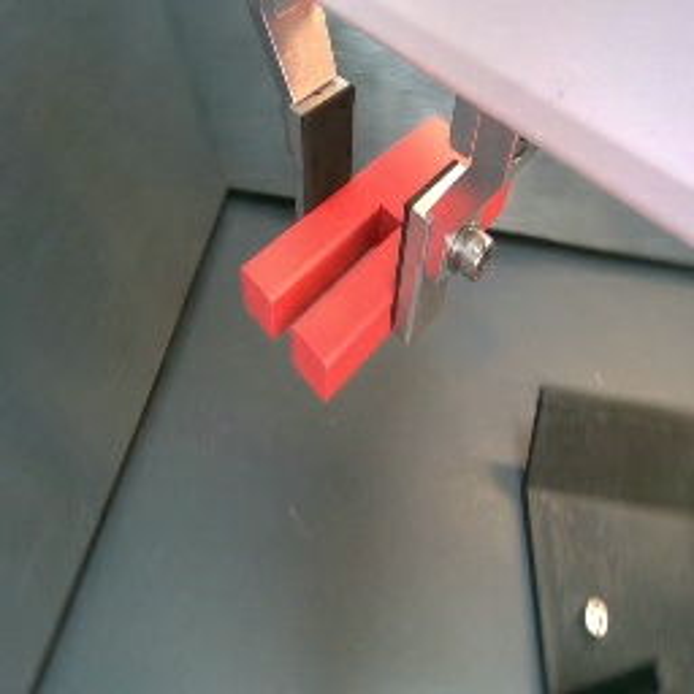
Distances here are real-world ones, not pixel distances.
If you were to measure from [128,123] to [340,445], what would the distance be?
195mm

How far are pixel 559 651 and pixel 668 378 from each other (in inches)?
6.33

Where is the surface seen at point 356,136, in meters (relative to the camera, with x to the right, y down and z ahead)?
(0.013, -0.115, 0.306)

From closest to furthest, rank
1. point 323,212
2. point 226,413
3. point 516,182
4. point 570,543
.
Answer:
point 323,212 → point 570,543 → point 226,413 → point 516,182

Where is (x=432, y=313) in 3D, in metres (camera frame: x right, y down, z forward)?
(0.030, -0.009, 0.137)

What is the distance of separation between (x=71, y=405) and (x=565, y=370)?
27.4cm

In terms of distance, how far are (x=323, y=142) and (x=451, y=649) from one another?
6.61 inches

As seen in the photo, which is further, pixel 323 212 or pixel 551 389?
pixel 551 389

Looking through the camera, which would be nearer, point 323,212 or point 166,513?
point 323,212

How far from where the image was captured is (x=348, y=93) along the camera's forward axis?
0.454 feet

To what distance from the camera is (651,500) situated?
0.698ft

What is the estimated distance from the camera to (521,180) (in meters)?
0.30

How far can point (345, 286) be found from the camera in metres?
0.14

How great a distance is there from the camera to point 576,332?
0.28m

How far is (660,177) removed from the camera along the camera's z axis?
0.06m

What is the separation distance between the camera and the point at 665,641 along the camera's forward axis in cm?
18.6

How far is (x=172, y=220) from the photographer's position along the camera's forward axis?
0.27 m

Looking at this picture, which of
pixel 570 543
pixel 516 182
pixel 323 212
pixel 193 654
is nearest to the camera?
pixel 323 212

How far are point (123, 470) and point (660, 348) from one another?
12.95 inches

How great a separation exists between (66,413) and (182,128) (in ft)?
0.55

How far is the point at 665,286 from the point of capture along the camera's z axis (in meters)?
0.30

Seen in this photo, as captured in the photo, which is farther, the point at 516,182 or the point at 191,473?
the point at 516,182

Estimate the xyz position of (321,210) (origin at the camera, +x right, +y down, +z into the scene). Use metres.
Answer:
(-0.006, -0.037, 0.151)
